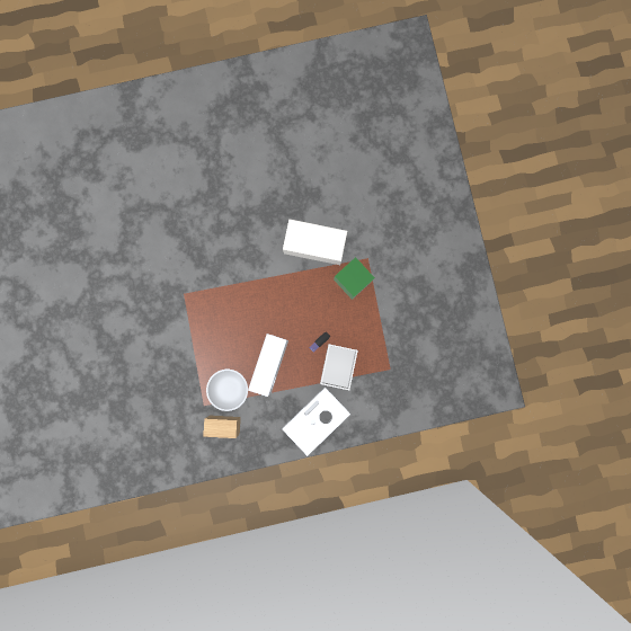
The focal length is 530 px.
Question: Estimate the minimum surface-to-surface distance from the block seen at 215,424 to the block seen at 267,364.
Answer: 6.0 centimeters.

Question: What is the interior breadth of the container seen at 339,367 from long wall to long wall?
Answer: 5.1 centimeters.

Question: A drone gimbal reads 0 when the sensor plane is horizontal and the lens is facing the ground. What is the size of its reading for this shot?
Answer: 3°.

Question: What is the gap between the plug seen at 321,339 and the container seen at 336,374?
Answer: 0.7 centimeters.

